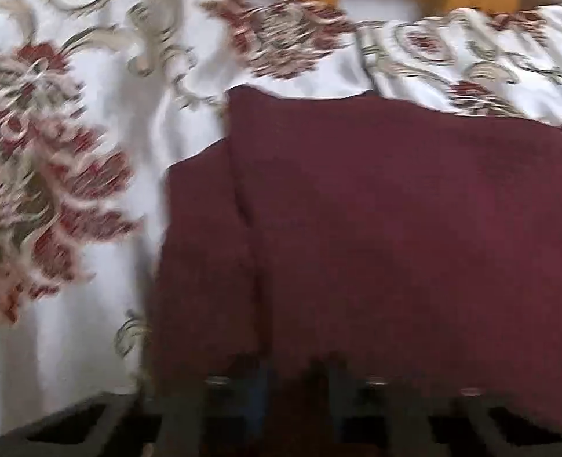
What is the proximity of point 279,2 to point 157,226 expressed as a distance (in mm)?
338

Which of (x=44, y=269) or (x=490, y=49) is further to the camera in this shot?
(x=490, y=49)

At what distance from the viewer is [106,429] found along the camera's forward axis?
73 mm

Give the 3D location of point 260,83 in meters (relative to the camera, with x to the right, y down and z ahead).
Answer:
(-0.018, -0.121, 0.349)

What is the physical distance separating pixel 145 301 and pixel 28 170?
0.099m

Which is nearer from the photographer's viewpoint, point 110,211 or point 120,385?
point 120,385

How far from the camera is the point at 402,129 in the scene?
0.278 meters

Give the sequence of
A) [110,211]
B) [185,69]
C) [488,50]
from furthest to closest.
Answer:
[488,50], [185,69], [110,211]

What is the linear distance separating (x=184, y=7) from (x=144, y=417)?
1.175 ft

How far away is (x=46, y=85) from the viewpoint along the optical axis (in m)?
0.238

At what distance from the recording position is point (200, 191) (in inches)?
9.24

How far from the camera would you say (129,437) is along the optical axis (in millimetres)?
77

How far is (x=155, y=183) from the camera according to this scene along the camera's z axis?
25.4 centimetres

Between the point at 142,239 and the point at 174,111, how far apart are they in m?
0.112

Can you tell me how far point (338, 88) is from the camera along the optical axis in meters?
0.344

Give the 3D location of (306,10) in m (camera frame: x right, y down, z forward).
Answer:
(0.024, -0.224, 0.406)

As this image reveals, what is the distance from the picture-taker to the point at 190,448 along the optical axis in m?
0.068

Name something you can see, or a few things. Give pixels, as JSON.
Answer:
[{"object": "dark maroon knitted garment", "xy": [437, 230]}]
